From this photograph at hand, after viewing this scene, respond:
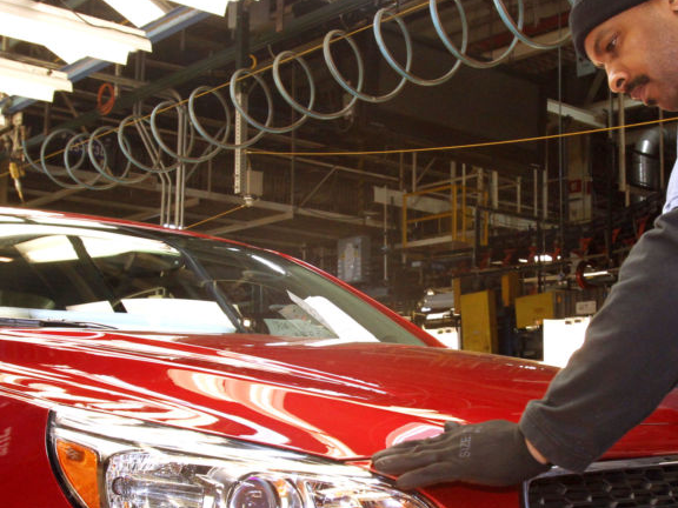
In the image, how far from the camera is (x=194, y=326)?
232cm

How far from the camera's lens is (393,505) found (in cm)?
122

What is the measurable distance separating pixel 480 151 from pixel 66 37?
6.21m

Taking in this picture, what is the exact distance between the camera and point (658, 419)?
148cm

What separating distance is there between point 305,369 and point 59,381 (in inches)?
14.7

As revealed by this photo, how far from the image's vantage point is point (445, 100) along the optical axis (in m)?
9.84

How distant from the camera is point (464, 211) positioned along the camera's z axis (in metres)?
12.4

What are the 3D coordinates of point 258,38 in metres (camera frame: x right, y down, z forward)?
(-0.59, -1.62, 7.83)

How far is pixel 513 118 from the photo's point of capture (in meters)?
10.4

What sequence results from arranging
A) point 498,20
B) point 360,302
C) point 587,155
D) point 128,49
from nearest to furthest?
point 360,302, point 128,49, point 498,20, point 587,155

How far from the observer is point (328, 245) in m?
17.3

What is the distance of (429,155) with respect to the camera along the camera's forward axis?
1302cm

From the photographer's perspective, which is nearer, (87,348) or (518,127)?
(87,348)

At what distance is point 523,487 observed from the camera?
125 cm

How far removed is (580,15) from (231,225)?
14360 millimetres

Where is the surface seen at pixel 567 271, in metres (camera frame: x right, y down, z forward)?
(2.40, 0.18, 10.40)

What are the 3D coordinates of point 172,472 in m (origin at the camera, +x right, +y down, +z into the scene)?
(-0.21, 0.27, 1.27)

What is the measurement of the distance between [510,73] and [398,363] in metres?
8.95

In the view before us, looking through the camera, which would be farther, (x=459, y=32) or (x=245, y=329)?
(x=459, y=32)

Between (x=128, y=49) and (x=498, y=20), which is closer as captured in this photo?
(x=128, y=49)

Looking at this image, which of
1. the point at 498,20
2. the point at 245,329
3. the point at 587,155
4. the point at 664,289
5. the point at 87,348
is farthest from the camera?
the point at 587,155

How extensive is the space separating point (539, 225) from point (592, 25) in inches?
370

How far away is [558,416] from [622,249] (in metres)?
9.02
